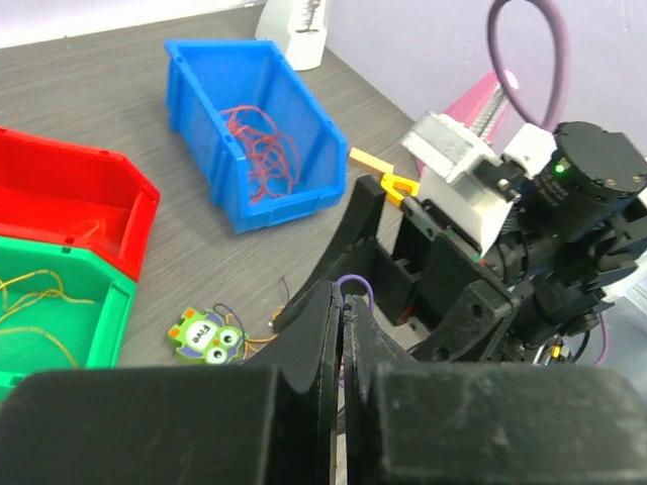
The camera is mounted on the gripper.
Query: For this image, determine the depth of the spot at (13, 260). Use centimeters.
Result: 38.3cm.
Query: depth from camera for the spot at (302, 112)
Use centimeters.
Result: 58.8cm.
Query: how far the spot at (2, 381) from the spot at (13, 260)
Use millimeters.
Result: 113mm.
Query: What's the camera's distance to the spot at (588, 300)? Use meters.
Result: 0.471m.
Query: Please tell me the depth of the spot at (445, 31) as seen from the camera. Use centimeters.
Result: 77.0cm.
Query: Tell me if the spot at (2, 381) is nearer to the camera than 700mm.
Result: Yes.
